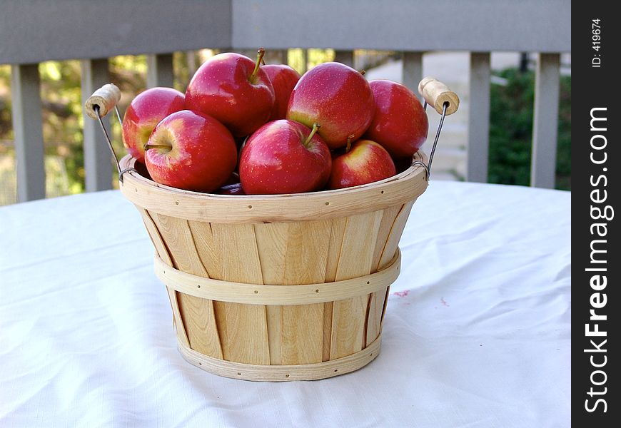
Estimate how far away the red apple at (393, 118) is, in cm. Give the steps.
Edges: (397, 82), (397, 158)
Actual size ≈ 8.8 cm
Size in the image = 158 - 82 = 76 px
Focal length ≈ 700 px
Distance from the camera = focal length * actual size / size in the image = 700 * 8.8 / 76 = 81.1 cm
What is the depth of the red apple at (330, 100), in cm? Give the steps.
Edges: (299, 79), (368, 128)
Actual size ≈ 9.4 cm
Size in the image = sqrt((368 - 299)^2 + (128 - 79)^2) = 85 px
Distance from the camera = focal length * actual size / size in the image = 700 * 9.4 / 85 = 77.4 cm
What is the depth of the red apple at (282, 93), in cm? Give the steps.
Edges: (275, 64), (284, 118)
Actual size ≈ 6.8 cm
Size in the image = sqrt((284 - 275)^2 + (118 - 64)^2) = 55 px
Distance from the camera = focal length * actual size / size in the image = 700 * 6.8 / 55 = 86.5 cm
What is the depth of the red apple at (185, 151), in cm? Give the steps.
Edges: (144, 151), (237, 151)
Actual size ≈ 9.5 cm
Size in the image = 237 - 144 = 93 px
Distance from the camera = focal length * actual size / size in the image = 700 * 9.5 / 93 = 71.5 cm
